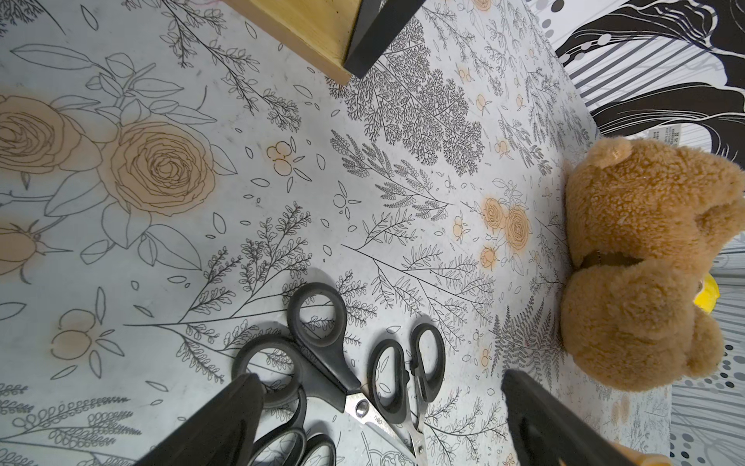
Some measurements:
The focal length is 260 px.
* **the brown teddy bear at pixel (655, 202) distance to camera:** 10 in.
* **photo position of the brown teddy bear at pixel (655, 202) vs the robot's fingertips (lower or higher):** Higher.
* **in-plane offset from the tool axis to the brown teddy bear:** 10 in to the right, then 0 in up.
